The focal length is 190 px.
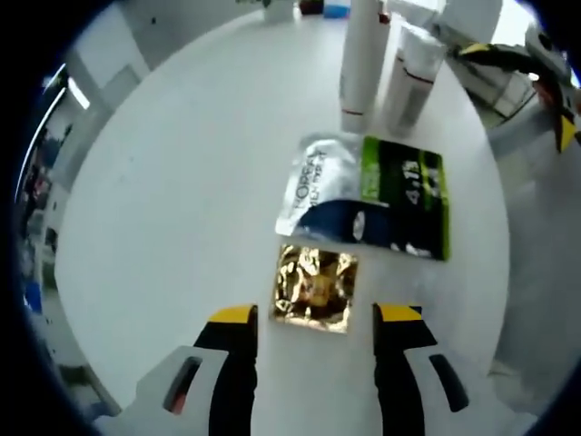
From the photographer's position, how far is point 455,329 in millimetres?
122

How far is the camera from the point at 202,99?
244mm

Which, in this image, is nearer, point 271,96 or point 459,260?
point 459,260

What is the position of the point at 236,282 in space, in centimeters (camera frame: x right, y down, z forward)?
(-6.2, 5.0, 15.1)

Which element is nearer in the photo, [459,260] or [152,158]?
[459,260]

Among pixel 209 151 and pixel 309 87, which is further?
pixel 309 87

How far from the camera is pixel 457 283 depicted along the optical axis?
13.5 centimetres

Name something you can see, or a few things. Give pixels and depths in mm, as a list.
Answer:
- gold sachet (315,289): 145 mm

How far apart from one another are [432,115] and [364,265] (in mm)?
234

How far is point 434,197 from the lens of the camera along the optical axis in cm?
15.9

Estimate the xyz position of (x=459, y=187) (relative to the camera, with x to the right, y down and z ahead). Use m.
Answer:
(0.169, -0.040, 0.165)

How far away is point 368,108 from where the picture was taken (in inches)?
6.21

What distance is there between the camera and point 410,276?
0.468ft

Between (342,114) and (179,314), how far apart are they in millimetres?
257

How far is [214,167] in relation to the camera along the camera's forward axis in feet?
0.622

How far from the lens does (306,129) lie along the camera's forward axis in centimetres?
19.6

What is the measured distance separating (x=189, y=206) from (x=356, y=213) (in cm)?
16.9

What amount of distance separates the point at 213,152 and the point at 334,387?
271mm
